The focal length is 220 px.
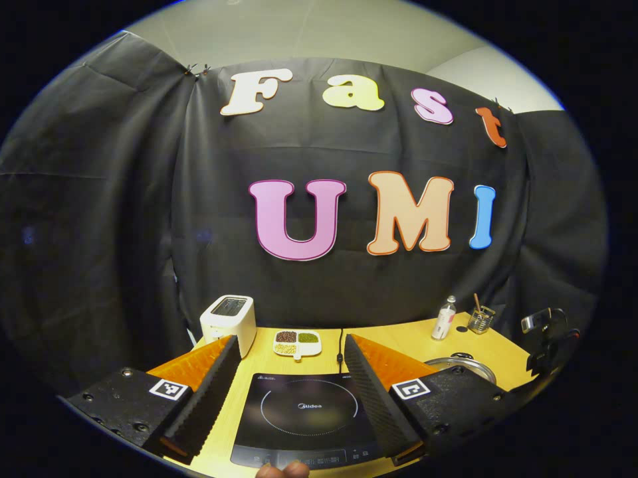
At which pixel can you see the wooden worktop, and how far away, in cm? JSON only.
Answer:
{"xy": [399, 342], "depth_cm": 61.7}

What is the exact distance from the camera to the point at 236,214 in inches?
26.78

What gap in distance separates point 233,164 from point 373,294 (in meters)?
0.723

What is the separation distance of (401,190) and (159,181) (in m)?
0.852

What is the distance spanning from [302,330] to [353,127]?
83.3cm

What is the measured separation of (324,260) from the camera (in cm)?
70.2

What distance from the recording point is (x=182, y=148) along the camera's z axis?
25.21 inches

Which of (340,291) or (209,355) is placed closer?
(209,355)

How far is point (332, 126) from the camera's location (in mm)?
639

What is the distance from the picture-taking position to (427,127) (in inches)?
25.20

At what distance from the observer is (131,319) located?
429 mm

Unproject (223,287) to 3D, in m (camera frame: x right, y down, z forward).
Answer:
(-0.350, 0.208, 0.712)

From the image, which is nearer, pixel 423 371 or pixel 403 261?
pixel 423 371

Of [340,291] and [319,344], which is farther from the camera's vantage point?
[340,291]

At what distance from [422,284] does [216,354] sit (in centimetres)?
78.6

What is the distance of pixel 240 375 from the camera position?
0.432m

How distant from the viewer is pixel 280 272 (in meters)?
0.709

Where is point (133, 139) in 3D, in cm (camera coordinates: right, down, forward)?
(-57.7, -37.7, 40.6)
